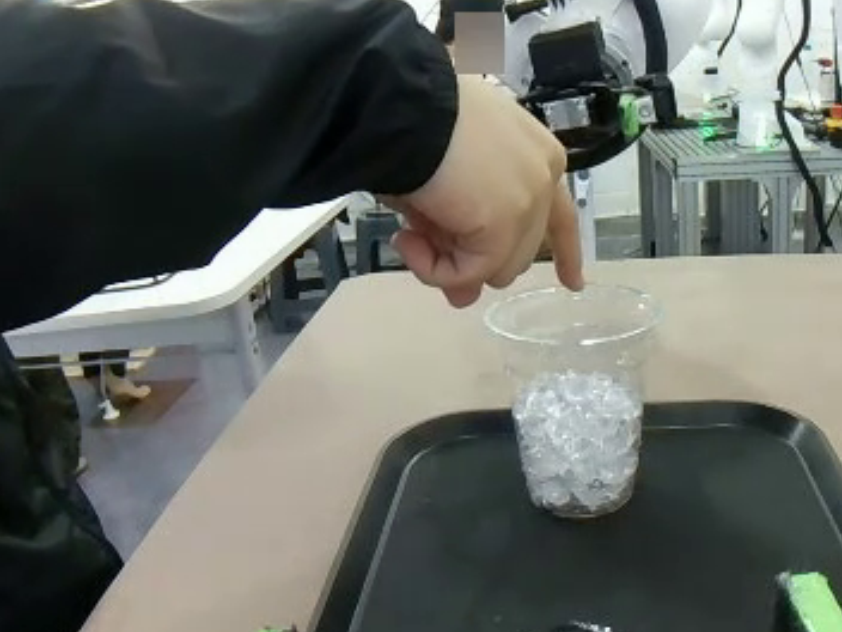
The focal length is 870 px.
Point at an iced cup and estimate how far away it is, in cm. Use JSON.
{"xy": [577, 348], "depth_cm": 40.4}
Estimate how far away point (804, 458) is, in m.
0.49
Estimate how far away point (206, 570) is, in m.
0.43
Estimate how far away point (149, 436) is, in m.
2.62
